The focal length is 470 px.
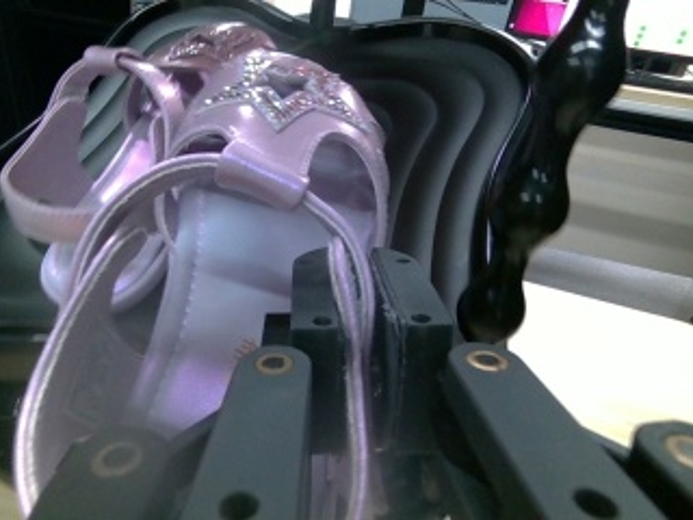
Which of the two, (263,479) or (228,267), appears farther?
(228,267)

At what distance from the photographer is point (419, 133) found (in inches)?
10.34

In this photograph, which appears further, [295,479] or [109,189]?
[109,189]

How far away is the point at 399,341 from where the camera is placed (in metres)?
0.079

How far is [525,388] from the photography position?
0.066 m

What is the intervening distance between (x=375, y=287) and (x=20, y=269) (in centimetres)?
18.9

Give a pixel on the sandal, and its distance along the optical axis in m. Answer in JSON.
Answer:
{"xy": [208, 217], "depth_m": 0.119}

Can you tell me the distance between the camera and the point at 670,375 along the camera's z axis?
1.281 ft

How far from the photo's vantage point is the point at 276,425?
0.057 meters

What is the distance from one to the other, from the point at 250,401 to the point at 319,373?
0.065 feet

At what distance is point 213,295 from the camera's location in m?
0.115

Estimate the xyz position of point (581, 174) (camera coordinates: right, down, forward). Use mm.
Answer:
(666, -244, 1392)

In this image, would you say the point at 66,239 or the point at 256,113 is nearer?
the point at 256,113

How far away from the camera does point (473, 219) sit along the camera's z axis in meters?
0.225

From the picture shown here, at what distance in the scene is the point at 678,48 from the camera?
136.7cm

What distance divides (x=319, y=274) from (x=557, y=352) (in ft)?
1.154

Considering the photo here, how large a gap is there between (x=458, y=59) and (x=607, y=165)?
126.3 cm

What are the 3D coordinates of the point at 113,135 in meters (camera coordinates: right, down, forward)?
(-0.133, -0.071, 0.258)
